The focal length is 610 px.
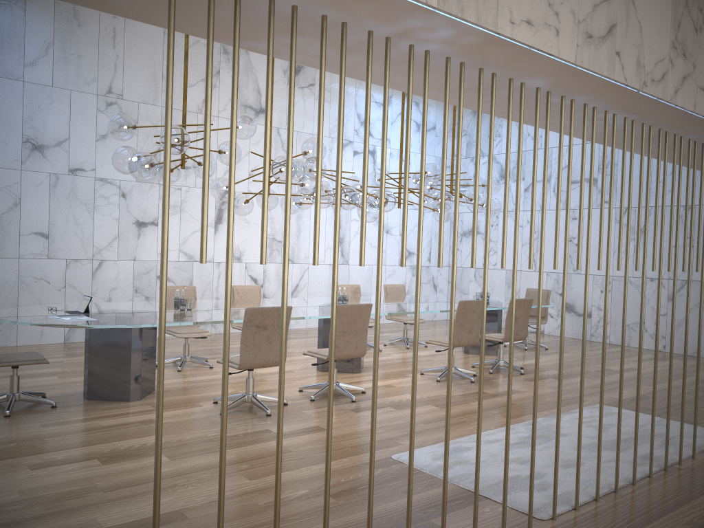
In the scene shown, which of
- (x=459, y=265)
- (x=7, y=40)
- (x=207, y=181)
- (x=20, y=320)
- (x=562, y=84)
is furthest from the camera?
(x=459, y=265)

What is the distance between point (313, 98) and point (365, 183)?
9.61m

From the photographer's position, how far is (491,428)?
541 centimetres

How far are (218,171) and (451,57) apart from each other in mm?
8053

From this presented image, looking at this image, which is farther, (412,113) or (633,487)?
(412,113)

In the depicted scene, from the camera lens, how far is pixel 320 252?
12.0 meters

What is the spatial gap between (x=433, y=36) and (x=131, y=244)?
7954 millimetres

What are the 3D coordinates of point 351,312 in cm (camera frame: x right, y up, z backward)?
(0, -49, -618)

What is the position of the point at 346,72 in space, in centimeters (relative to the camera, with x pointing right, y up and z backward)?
(-3, 104, -332)

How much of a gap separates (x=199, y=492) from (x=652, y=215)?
9524mm

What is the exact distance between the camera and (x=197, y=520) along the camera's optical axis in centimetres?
339

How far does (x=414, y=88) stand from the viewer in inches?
141

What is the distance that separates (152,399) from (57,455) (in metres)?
1.65

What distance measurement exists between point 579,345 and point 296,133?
6459 millimetres

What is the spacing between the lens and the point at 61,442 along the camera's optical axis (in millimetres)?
4616

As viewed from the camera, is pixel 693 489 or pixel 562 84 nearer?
pixel 562 84

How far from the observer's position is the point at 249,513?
11.5 feet

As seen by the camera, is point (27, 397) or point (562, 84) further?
point (27, 397)

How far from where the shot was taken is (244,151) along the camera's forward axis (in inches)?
426

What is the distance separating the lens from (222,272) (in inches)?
419

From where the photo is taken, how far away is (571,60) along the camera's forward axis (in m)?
3.01

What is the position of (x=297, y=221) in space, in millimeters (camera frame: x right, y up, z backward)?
(-1039, 817, -11589)

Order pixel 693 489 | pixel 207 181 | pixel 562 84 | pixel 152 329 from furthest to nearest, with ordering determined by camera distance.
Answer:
1. pixel 152 329
2. pixel 693 489
3. pixel 562 84
4. pixel 207 181
